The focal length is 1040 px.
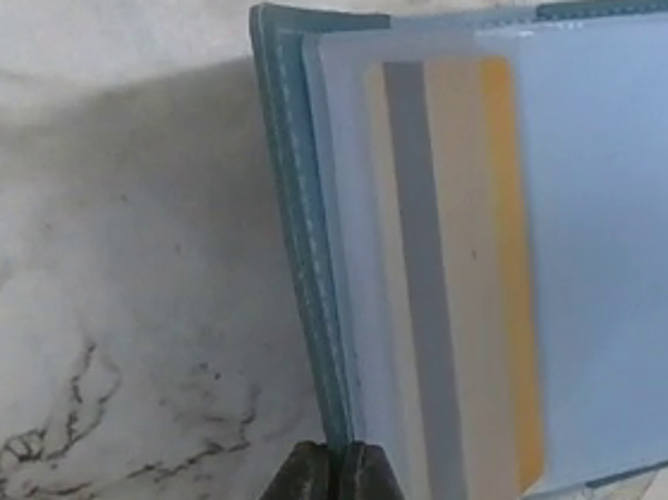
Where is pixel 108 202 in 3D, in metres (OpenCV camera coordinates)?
(-0.039, -0.008, 0.186)

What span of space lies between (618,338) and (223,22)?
10.4 centimetres

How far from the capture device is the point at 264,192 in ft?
0.643

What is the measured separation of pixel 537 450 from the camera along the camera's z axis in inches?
8.25

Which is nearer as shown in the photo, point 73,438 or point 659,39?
point 73,438

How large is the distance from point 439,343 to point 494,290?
2.3cm

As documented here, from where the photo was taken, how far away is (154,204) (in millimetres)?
189

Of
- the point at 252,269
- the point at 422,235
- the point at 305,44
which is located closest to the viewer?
the point at 305,44

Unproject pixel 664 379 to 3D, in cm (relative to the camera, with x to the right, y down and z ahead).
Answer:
(7.3, 2.9, 22.3)

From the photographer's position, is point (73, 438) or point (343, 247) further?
point (73, 438)

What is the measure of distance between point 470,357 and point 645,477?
0.076 metres

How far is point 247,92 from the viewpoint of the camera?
0.635 ft

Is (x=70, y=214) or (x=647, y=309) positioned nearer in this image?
(x=70, y=214)

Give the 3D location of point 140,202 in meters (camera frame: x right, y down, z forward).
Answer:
(-0.034, -0.008, 0.188)

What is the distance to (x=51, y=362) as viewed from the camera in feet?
0.603

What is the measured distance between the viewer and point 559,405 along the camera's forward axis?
0.703ft

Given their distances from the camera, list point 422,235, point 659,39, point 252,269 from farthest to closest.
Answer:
1. point 659,39
2. point 252,269
3. point 422,235

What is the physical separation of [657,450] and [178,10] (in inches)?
5.38

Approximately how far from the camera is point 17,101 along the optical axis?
0.179m

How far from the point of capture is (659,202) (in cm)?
21.9

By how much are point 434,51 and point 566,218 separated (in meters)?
0.052

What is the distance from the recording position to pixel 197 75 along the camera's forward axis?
190mm

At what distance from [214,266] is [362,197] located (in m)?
0.046
